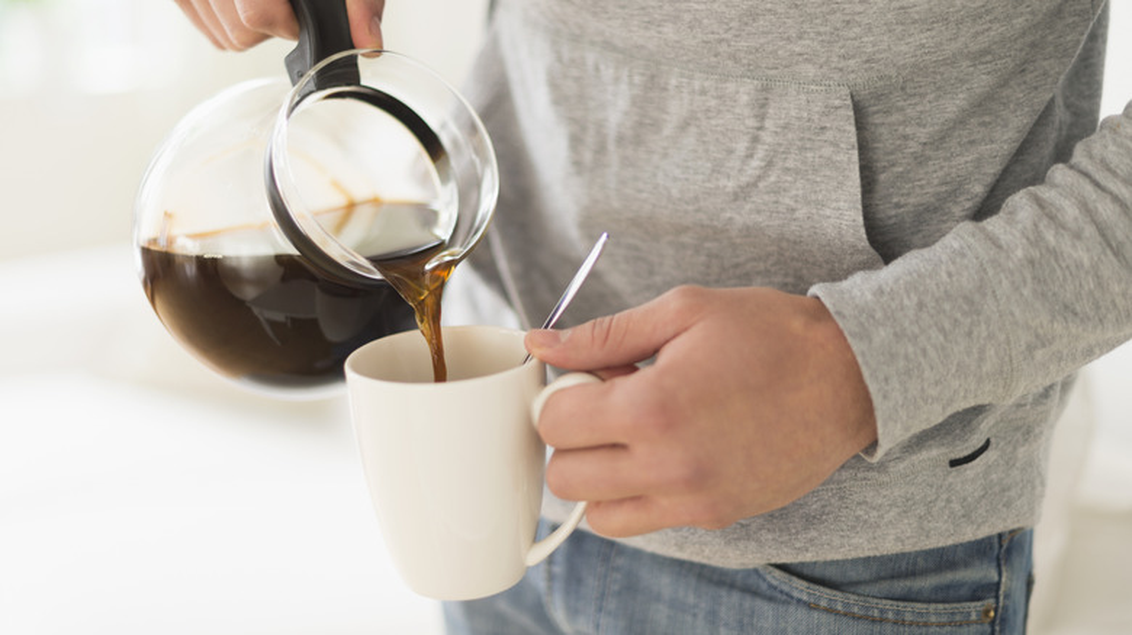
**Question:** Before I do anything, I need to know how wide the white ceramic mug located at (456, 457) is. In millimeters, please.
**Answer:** 107

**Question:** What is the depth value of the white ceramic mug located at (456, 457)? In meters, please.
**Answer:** 0.534

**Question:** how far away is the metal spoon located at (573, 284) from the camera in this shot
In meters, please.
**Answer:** 0.554

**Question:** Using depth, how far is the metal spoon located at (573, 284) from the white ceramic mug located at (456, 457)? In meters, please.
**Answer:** 0.083

